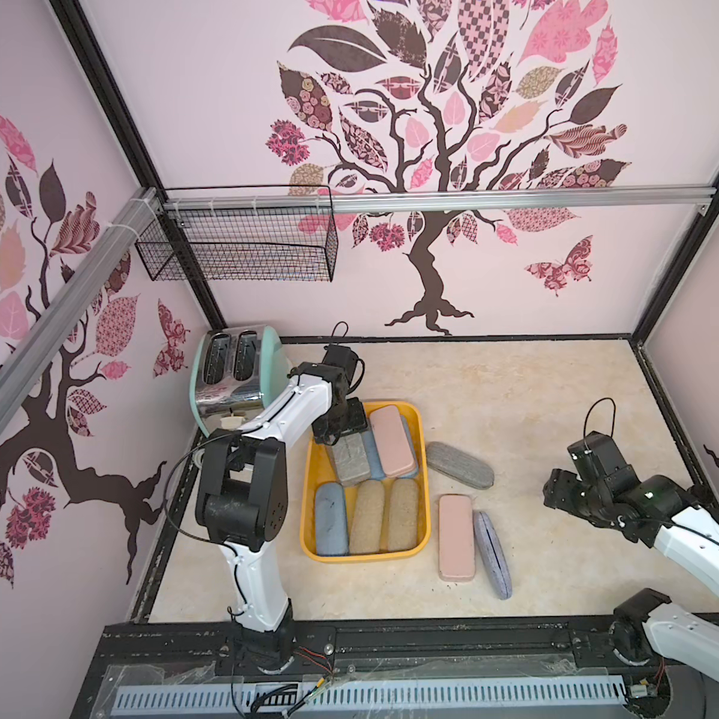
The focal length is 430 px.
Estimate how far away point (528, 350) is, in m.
1.227
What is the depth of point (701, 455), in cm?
104.1
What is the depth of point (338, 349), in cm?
80.4
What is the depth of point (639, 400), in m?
1.108
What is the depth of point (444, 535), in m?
0.858
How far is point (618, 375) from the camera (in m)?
1.166
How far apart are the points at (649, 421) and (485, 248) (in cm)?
58.8
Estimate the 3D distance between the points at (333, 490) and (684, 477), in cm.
77.6
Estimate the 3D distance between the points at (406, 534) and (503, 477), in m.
0.258
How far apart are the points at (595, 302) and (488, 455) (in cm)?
55.3
